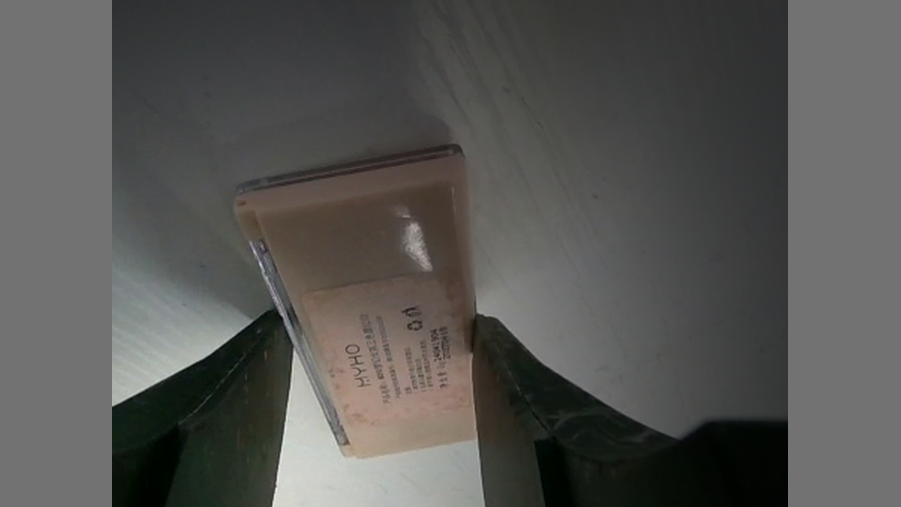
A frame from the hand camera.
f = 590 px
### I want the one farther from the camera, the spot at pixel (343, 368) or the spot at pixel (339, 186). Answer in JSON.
{"answer": "spot at pixel (343, 368)"}

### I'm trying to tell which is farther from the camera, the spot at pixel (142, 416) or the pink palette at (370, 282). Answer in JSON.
{"answer": "pink palette at (370, 282)"}

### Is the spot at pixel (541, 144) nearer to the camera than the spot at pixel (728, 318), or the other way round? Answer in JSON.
{"answer": "spot at pixel (541, 144)"}

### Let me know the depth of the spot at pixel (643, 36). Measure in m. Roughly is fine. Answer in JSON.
{"answer_m": 0.12}

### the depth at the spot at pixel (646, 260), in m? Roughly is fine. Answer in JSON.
{"answer_m": 0.17}

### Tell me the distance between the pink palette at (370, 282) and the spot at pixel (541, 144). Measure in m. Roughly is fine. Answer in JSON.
{"answer_m": 0.05}

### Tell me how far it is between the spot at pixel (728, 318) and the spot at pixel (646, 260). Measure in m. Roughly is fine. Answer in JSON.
{"answer_m": 0.05}

